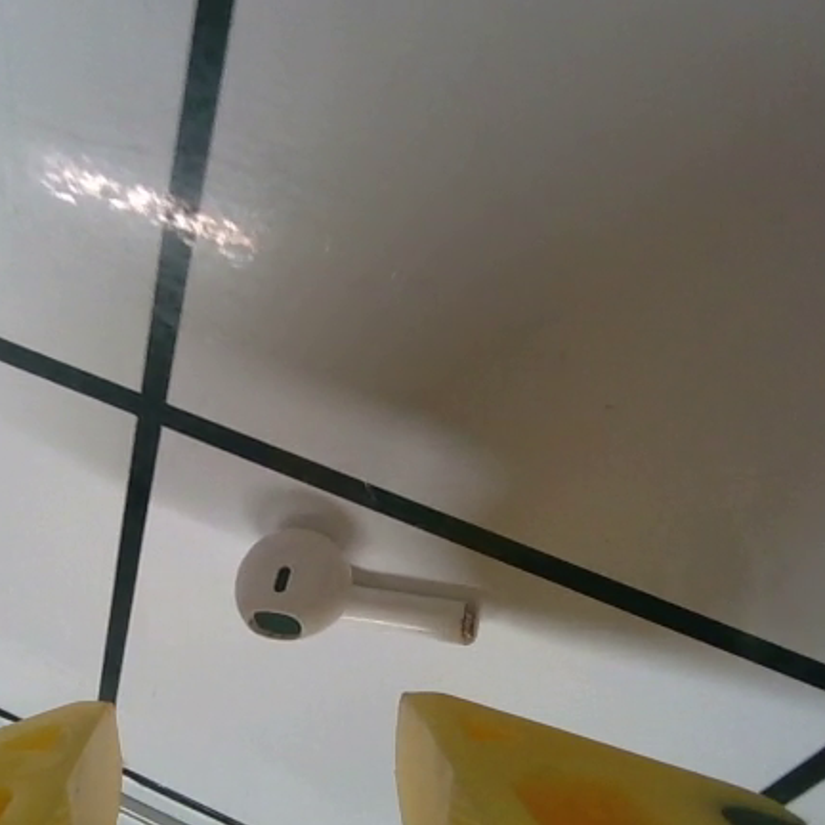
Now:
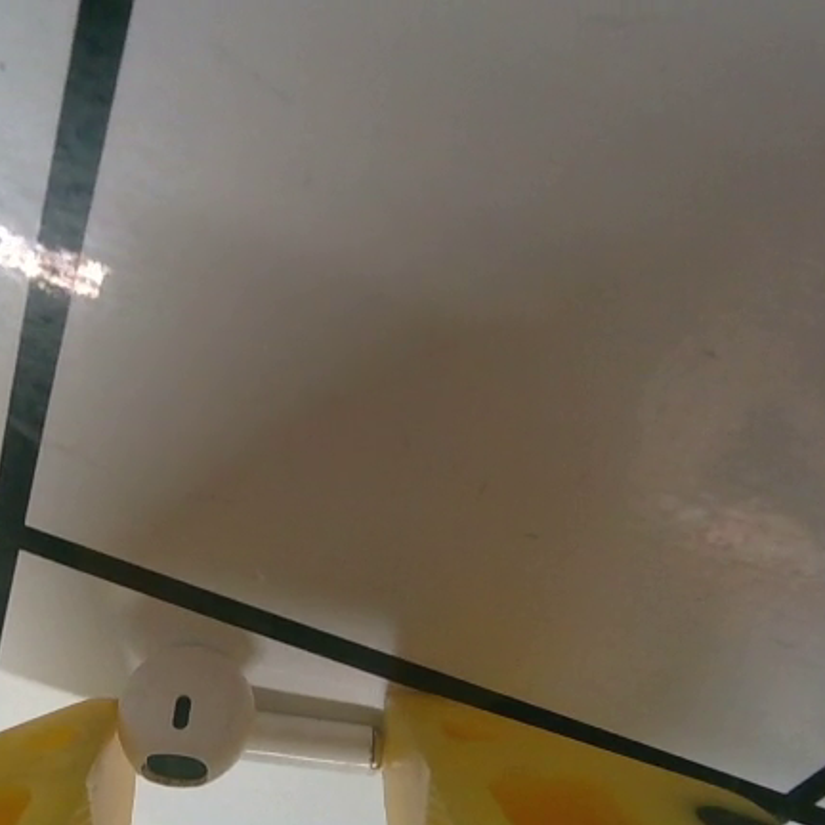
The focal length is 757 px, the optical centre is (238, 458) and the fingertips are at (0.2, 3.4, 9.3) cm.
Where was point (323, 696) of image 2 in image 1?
[422, 568]
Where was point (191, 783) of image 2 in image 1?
[288, 638]
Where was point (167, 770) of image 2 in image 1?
[269, 625]
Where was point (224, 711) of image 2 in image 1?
[320, 582]
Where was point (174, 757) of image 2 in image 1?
[275, 615]
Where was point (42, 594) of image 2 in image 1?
[181, 466]
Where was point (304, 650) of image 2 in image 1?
[405, 523]
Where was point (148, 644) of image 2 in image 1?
[269, 514]
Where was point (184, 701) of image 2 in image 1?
[285, 571]
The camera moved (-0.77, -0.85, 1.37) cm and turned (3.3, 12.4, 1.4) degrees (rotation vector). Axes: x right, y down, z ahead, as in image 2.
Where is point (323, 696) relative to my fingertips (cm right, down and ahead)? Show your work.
Match in image 1: (422, 568)
Lens distortion: small
With the camera's turn undone = (422, 568) rotated by (-3.3, -12.4, -1.4) degrees = (259, 607)
Disparity in y = 607 − 696 = -89 px
Pixels from centre = 607 − 458 = 149 px
Depth = (focal length × move down − pixels from centre × move ahead) ÷ disparity = (757 × (-0.85) − 149 × 1.37) ÷ (-89) = (-643.45 − 204.13) ÷ (-89) = -847.58 ÷ (-89) = 9.5 cm
Right of the camera = (x − centre x) × depth ÷ focal length = (323 − 238) × 9.5 ÷ 757 = 1.1 cm
Down from the camera = (y − centre y) × depth ÷ focal length = (696 − 458) × 9.5 ÷ 757 = 3.0 cm
Offset = (right, down, depth) − fingertips = (1.1, 3.0, 9.5) − (0.2, 3.4, 9.3) = (0.9, -0.4, 0.2) cm
Between the fingers? yes
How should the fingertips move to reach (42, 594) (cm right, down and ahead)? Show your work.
Match in image 1: (181, 466)
Lens distortion: small
With the camera's turn undone = (181, 466) rotated by (-3.3, -12.4, -1.4) degrees = (11, 515)
Disparity in y = 515 − 594 = -79 px
Pixels from centre = 515 − 458 = 57 px
Depth = (focal length × move down − pixels from centre × move ahead) ÷ disparity = (757 × (-0.85) − 57 × 1.37) ÷ (-79) = (-643.45 − 78.09) ÷ (-79) = -721.54 ÷ (-79) = 9.1 cm
Right of the camera = (x − centre x) × depth ÷ focal length = (42 − 238) × 9.1 ÷ 757 = -2.4 cm
Down from the camera = (y − centre y) × depth ÷ focal length = (594 − 458) × 9.1 ÷ 757 = 1.6 cm
Offset = (right, down, depth) − fingertips = (-2.4, 1.6, 9.1) − (0.2, 3.4, 9.3) = (-2.6, -1.8, -0.2) cm
Between the fingers? maybe
